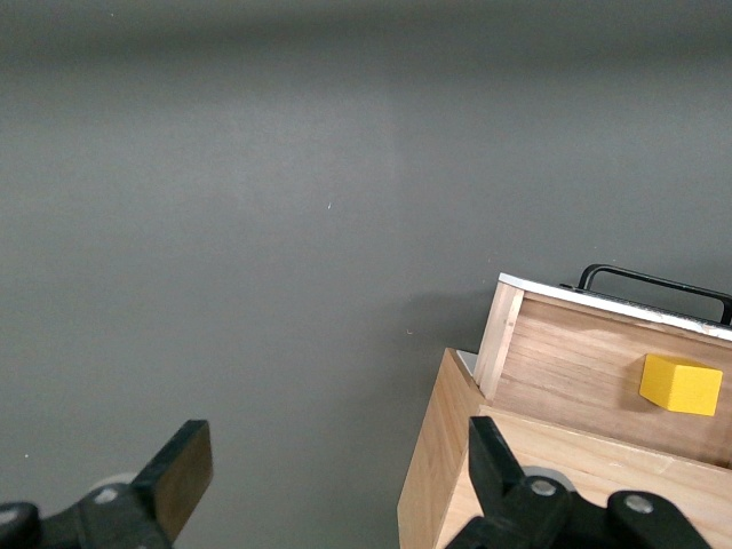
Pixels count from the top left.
> Distance of the box located at (442, 468) from the lens?
Roughly 483 mm.
> Find the depth of the handle located at (657, 280).
Looks like 462 mm.
> Would pixel (660, 161) be farther from the viewpoint than the block located at (679, 383)? Return a boolean.
true
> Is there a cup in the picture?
No, there isn't.
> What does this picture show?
A robot's black gripper fingers are over a grey surface, next to a wooden drawer unit with a yellow block in it.
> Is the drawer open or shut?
The drawer is open.
